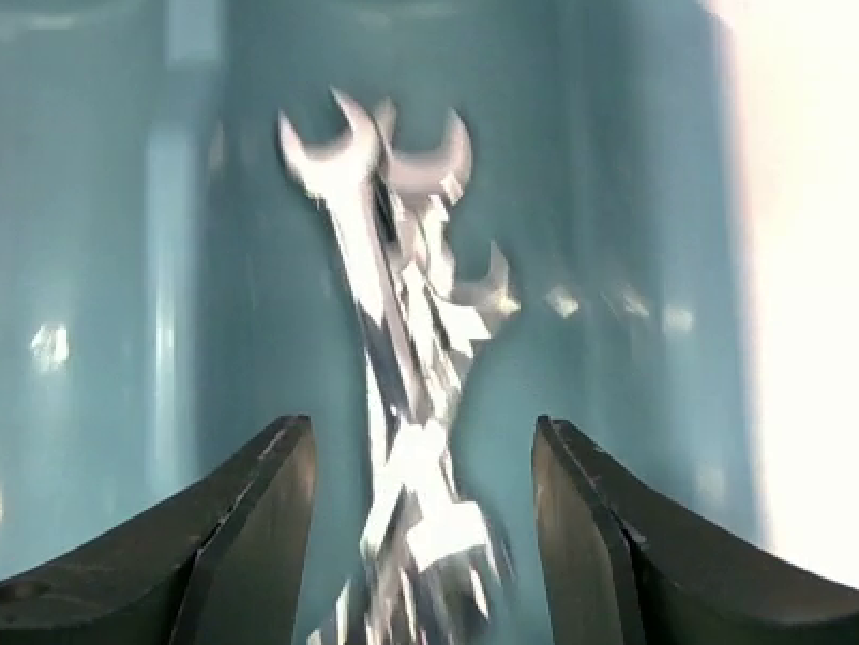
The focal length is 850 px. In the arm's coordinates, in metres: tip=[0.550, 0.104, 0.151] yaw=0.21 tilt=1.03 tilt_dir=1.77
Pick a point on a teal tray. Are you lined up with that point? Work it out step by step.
Teal tray: pixel (1, 301)
Spot straight below the gripper: (418, 451)
Gap right in the picture ≈ -0.143 m
Gap up in the picture ≈ 0.052 m
Picture right, in the arm's axes = (cos(yaw), sin(yaw)) = (cos(0.21), sin(0.21)) = (0.978, 0.208)
Picture up, in the arm's axes = (-sin(yaw), cos(yaw)) = (-0.208, 0.978)
Move = gap right * picture right + gap up * picture up = -0.143 * (0.978, 0.208) + 0.052 * (-0.208, 0.978) = (-0.151, 0.021) m
New position = tip + move = (0.550, 0.104) + (-0.151, 0.021) = (0.399, 0.125) m
Distance to move = sqrt((-0.151)^2 + 0.021^2) = 0.152 m
Lined up (within 0.02 m)? 0.152 >= 0.02, so no
